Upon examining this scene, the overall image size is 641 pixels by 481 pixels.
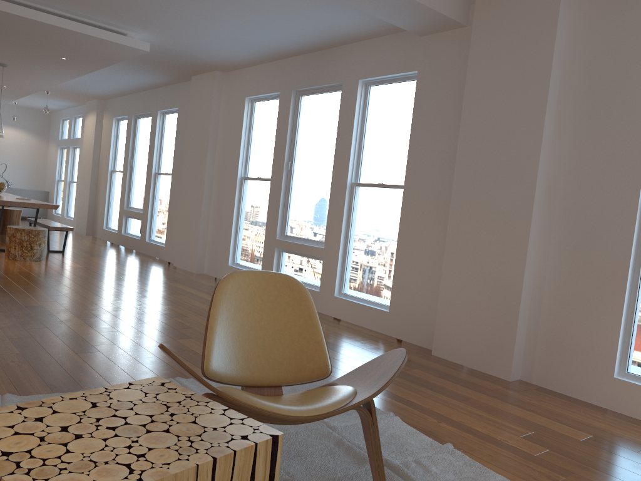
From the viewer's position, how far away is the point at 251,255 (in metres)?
6.83

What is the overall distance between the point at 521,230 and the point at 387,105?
198 cm

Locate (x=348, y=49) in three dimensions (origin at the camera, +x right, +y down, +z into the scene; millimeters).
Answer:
(277, -1904, 5527)

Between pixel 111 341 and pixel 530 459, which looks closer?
pixel 530 459

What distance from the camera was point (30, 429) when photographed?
3.83 ft

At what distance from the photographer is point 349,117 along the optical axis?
5.47 m

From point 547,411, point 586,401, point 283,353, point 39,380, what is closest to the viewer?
point 283,353

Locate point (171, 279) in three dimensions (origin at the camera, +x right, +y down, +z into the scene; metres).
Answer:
(-1.80, 0.47, 6.72)

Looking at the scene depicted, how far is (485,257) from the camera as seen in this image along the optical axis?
4072 millimetres

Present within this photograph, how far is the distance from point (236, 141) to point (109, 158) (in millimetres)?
4635

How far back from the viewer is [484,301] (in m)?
4.06

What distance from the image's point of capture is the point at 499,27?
13.4ft

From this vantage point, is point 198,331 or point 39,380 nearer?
point 39,380

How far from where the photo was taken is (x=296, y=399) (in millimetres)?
2043

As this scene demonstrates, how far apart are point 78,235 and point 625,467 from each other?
10.6 meters

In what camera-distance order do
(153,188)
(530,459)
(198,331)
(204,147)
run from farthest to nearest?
(153,188)
(204,147)
(198,331)
(530,459)

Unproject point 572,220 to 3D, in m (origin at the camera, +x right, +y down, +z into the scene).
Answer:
(1.69, -0.14, 3.72)

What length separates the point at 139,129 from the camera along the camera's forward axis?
9.74 m

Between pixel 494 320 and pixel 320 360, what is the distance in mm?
2039

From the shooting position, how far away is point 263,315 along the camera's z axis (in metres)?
2.45

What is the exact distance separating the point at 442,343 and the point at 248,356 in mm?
2373

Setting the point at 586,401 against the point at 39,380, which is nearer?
the point at 39,380

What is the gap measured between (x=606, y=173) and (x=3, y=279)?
545cm
